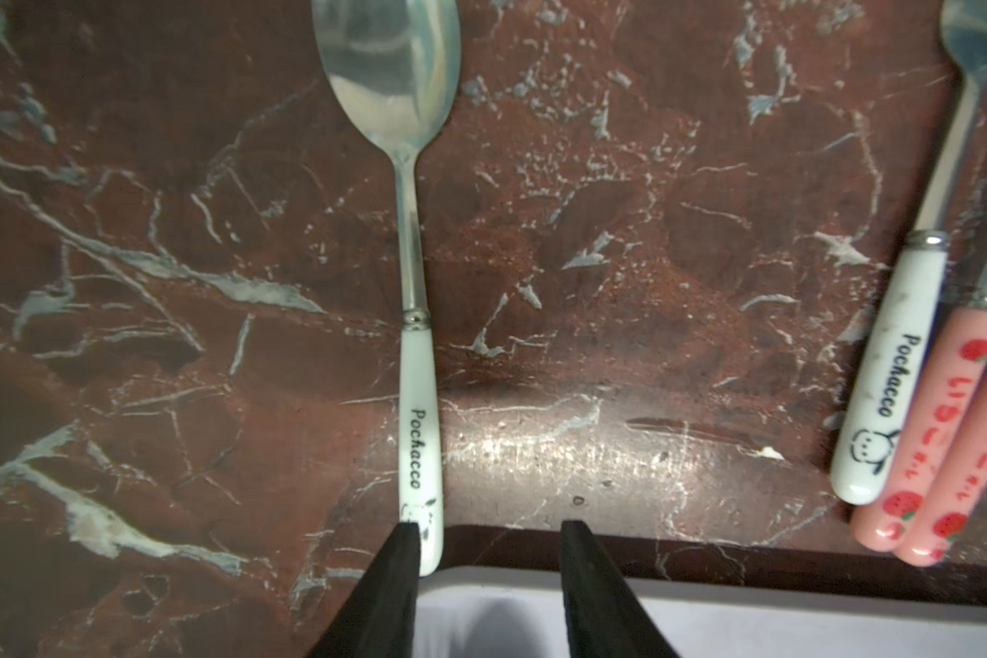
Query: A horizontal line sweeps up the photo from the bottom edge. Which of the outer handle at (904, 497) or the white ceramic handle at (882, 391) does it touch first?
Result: the outer handle
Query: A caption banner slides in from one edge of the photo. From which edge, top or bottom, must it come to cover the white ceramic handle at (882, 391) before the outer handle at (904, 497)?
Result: top
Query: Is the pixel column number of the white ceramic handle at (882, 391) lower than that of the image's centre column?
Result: no
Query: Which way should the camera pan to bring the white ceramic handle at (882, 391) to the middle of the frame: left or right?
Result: right
